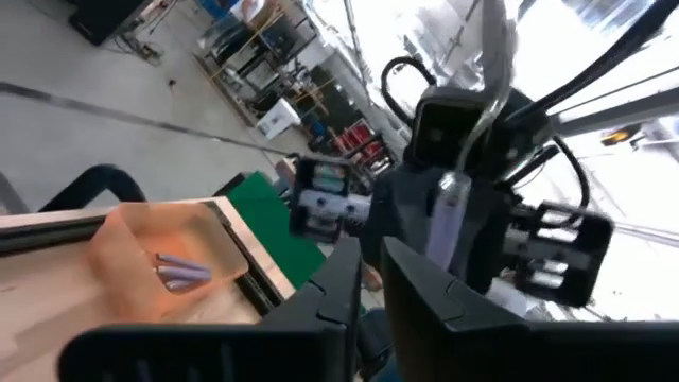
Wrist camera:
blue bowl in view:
false
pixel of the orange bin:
(159,255)
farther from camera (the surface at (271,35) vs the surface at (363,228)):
surface at (271,35)
